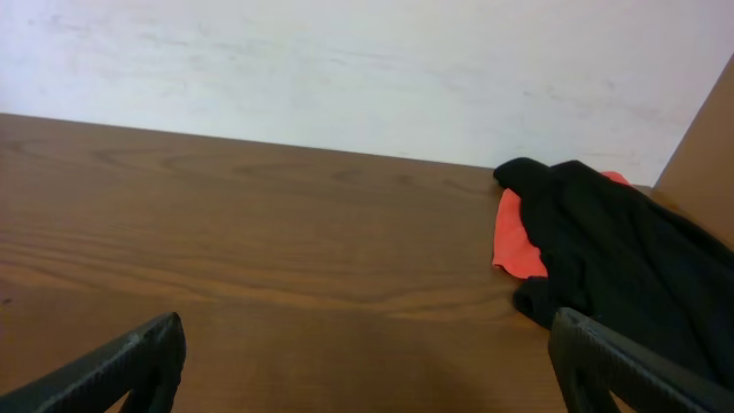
camera-to-spot at (x=226, y=153) distance - 54.1 cm.
the spot at (x=593, y=68) or the spot at (x=475, y=389) in front - The spot at (x=475, y=389).
estimated depth of the spot at (x=263, y=124) - 57.4 cm.
the spot at (x=200, y=85) depth value - 54.5 cm.
Euclidean distance the spot at (x=226, y=153) to the spot at (x=263, y=124) - 7.4 cm.
greater camera distance (the spot at (x=693, y=260), the spot at (x=577, y=203)) - The spot at (x=577, y=203).
dist the spot at (x=693, y=260) to the spot at (x=593, y=68) - 29.5 cm.
